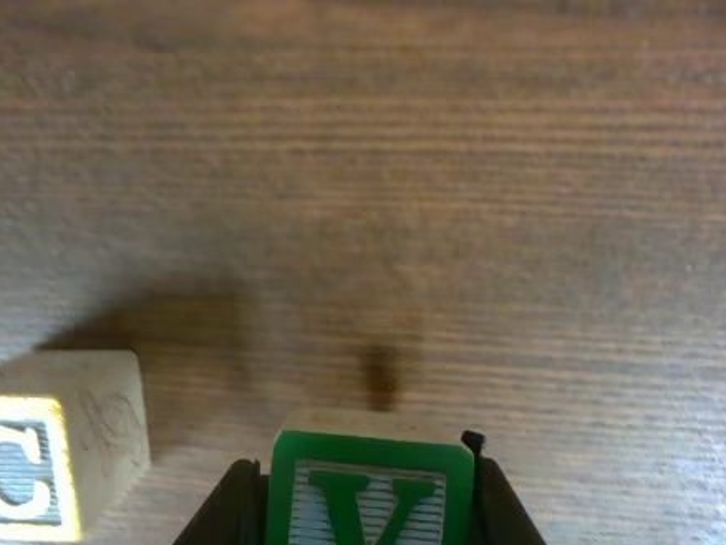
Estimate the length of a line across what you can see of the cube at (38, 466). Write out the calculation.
Actual size ~ 4.1 cm
Edges: (25, 354), (47, 540)
Size in the image = sqrt((47 - 25)**2 + (540 - 354)**2) = 187 px
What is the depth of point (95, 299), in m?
0.125
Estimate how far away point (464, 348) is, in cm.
11.7
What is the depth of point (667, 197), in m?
0.107
